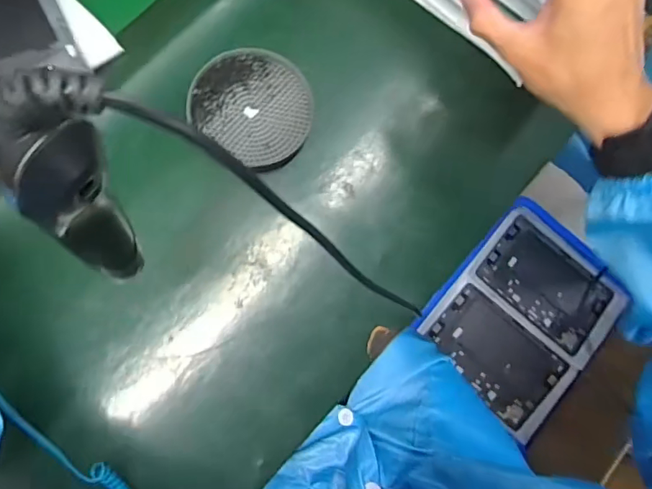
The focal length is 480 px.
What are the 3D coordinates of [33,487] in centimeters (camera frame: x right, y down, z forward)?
(-26.2, 21.8, 43.3)

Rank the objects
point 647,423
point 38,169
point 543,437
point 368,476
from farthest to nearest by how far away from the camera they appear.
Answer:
point 543,437, point 368,476, point 647,423, point 38,169

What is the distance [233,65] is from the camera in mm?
461

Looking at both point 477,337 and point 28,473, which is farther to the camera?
point 477,337

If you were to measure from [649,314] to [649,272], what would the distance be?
3.2 centimetres

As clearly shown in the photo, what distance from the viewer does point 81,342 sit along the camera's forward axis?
0.418 metres

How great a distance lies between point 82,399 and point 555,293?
88.1cm

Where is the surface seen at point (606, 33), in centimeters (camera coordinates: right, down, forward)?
(17.4, -13.1, 29.8)

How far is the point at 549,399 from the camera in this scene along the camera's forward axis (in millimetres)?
937

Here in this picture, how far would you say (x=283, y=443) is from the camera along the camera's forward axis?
1.428 feet

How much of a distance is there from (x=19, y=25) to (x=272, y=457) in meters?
0.439

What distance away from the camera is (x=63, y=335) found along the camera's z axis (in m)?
0.419

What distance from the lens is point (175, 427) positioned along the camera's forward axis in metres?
0.419

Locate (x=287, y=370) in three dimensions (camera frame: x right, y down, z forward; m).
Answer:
(-0.035, 0.115, 0.441)

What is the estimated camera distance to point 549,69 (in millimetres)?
313

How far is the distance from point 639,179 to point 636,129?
3.6 cm

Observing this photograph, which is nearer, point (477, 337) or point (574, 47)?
point (574, 47)

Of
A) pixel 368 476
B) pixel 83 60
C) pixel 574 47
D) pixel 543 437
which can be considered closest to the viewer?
pixel 574 47

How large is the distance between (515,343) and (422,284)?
1.973ft

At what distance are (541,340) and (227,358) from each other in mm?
747

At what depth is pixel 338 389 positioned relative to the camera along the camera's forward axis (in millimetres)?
446

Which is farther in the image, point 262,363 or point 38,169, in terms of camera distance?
point 262,363

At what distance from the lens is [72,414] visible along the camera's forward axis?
0.400 meters
